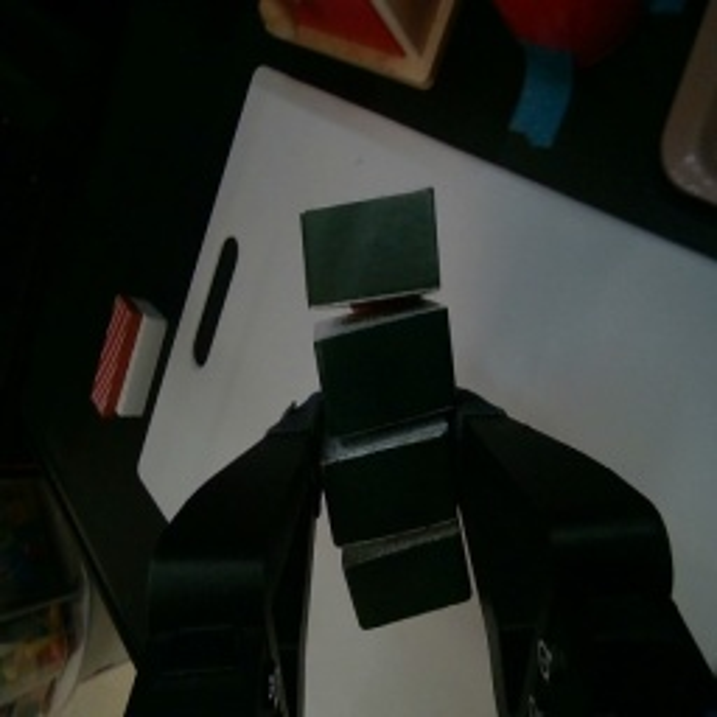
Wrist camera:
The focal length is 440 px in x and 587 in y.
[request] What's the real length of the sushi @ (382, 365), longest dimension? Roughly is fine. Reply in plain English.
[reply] Measured end to end, the sushi @ (382, 365) is approximately 33 mm.
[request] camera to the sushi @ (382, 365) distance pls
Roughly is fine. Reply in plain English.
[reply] The range from the camera to the sushi @ (382, 365) is 110 mm.
